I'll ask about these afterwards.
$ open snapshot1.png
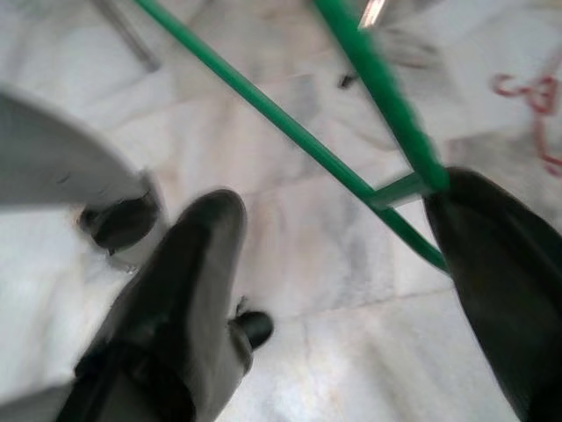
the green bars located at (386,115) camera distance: 7.8 cm
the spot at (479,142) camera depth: 80.7 cm
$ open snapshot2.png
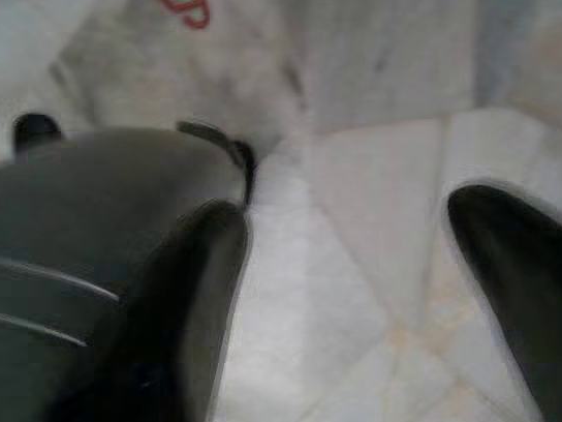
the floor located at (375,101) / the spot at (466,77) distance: 13.5 cm
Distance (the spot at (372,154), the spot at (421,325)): 28.0 cm
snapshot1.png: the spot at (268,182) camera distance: 76.2 cm
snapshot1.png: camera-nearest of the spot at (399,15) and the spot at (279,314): The spot at (279,314)
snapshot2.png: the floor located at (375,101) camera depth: 59.1 cm
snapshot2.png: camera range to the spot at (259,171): 60.4 cm
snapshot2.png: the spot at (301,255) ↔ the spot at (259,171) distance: 13.9 cm
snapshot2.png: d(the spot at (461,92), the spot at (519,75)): 8.8 cm
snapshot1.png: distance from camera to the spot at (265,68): 84.5 cm
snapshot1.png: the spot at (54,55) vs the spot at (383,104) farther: The spot at (54,55)
